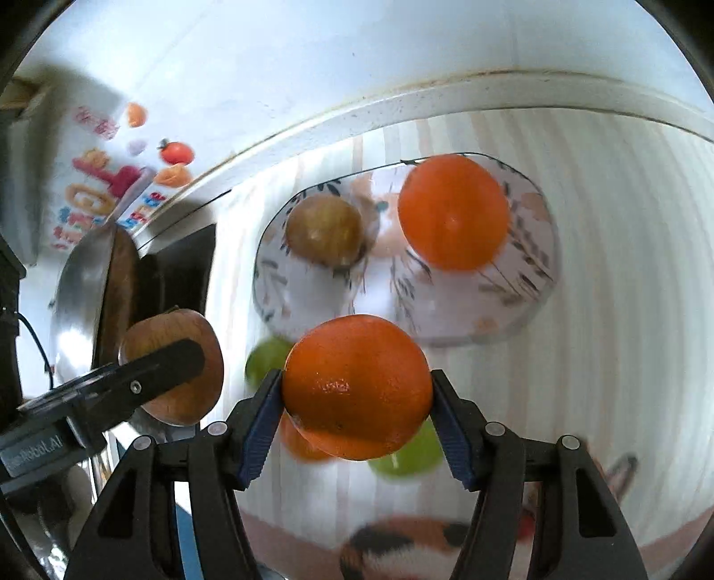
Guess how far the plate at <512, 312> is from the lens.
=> around 16.8 centimetres
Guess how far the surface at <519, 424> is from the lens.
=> around 16.6 centimetres
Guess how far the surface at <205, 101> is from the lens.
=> around 22.0 centimetres
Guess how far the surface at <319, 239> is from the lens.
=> around 20.3 centimetres
